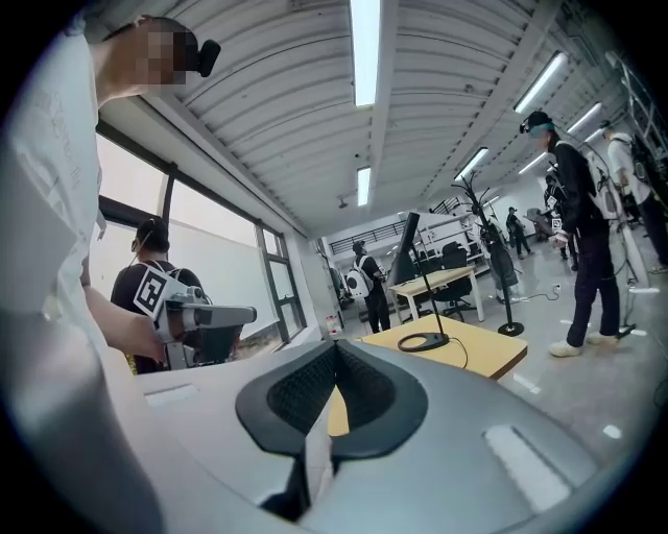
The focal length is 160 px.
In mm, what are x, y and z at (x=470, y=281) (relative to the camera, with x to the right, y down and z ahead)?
(1916, 248, 1867)

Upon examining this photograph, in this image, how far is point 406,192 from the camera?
3.893 metres

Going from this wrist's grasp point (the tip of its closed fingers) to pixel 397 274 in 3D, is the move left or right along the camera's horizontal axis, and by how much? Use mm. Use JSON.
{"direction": "right", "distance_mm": 242}

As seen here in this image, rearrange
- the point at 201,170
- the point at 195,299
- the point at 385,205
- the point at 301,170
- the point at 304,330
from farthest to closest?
the point at 385,205 → the point at 304,330 → the point at 301,170 → the point at 201,170 → the point at 195,299

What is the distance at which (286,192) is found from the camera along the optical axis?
2.632 m

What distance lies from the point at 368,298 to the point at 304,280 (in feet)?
5.234

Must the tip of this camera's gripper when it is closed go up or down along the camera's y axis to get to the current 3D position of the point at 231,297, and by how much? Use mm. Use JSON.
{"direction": "down", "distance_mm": 341}

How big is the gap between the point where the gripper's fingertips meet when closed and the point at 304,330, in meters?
3.231

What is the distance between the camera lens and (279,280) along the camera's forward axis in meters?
2.876

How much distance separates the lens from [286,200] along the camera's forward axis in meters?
2.883

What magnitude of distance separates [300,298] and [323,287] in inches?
22.58

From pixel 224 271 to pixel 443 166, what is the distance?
4665 mm

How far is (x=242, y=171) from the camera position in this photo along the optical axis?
1.675 meters

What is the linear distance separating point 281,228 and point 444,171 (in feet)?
13.288

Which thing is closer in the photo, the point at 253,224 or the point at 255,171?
the point at 255,171

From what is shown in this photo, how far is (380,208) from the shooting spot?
175.67 inches

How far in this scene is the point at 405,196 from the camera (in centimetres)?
413.8

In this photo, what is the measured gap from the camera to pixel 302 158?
6.472 feet

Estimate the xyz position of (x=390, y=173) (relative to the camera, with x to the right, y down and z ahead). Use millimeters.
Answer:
(1112, -1871, 2909)

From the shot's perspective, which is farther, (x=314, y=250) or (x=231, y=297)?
(x=314, y=250)

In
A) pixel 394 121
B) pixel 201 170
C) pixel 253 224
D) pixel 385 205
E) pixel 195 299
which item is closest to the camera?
pixel 195 299

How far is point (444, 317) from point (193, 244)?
214.5 cm

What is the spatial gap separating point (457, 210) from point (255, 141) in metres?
5.838

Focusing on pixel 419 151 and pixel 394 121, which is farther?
pixel 419 151

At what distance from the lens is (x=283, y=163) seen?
195.8 centimetres

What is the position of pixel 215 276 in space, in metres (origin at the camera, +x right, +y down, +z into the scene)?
(-1.320, 0.142, 1.460)

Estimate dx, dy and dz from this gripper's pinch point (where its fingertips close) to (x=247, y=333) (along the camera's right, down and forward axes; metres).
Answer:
(-1.074, 0.789, 1.564)
